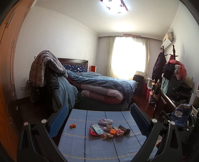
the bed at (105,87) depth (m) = 0.89
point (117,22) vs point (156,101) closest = point (156,101)
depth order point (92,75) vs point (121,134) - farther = point (92,75)
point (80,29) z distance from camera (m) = 2.43
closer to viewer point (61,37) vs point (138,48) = point (61,37)
